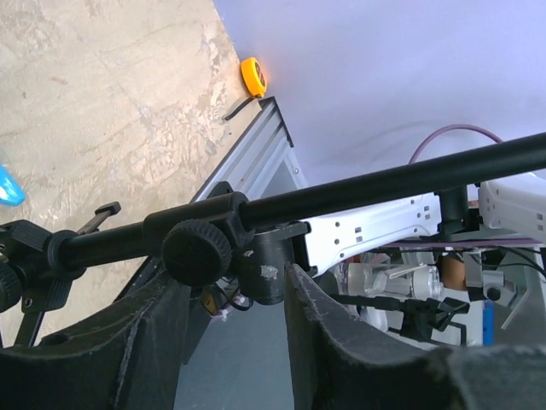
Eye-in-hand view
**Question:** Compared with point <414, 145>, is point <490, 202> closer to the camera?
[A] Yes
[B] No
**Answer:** [A] Yes

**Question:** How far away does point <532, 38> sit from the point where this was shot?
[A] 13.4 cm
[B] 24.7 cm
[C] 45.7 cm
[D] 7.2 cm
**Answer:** [C] 45.7 cm

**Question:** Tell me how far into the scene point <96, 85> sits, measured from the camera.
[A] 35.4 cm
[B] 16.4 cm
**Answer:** [A] 35.4 cm

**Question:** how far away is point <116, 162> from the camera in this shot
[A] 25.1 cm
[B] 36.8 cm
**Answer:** [B] 36.8 cm

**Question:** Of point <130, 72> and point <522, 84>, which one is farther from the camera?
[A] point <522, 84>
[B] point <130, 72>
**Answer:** [A] point <522, 84>

